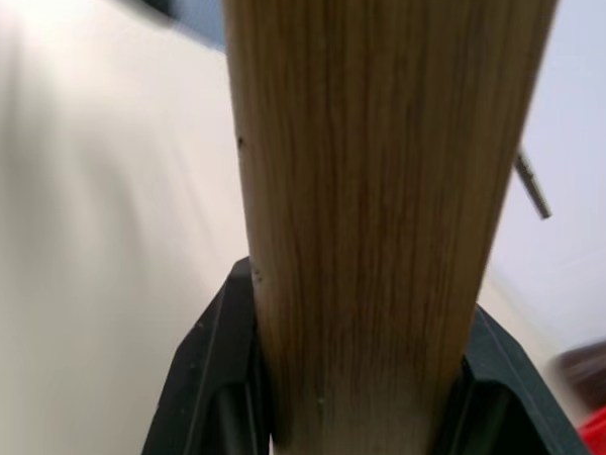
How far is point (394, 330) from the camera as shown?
57 mm

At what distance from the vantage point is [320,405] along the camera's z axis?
0.064 metres

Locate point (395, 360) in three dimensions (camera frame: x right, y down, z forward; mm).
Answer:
(14, 19, 59)

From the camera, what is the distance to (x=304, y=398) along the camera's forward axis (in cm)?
6.3

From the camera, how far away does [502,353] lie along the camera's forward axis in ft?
0.203

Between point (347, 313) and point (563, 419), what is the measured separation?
0.110 ft

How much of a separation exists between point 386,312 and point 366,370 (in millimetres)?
11

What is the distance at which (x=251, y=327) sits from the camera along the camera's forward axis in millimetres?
64

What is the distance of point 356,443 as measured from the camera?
6.8cm

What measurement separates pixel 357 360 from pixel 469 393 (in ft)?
0.055

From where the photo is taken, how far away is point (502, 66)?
44 mm

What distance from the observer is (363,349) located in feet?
0.191

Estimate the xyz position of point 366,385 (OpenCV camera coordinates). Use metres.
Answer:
(0.010, 0.024, 0.061)

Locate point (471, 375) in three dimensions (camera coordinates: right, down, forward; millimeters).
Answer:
(24, 21, 59)

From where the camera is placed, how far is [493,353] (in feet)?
0.203
